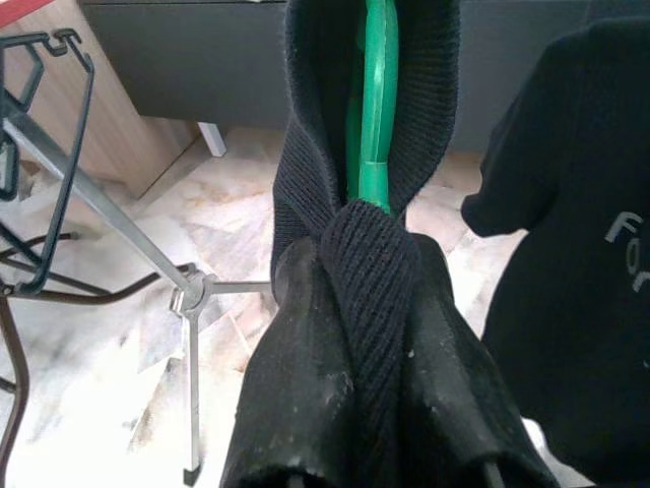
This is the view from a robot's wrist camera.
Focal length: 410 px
camera-to-spot at <531, 229> distance:
40.8 centimetres
depth to the spot at <56, 454>:
82.1 centimetres
farther item, the spot at <106, 361> vs the spot at <605, 136>:
the spot at <106, 361>
the spot at <139, 471> z-depth:
78.0 centimetres
the spot at <366, 127> depth:
8.7 centimetres
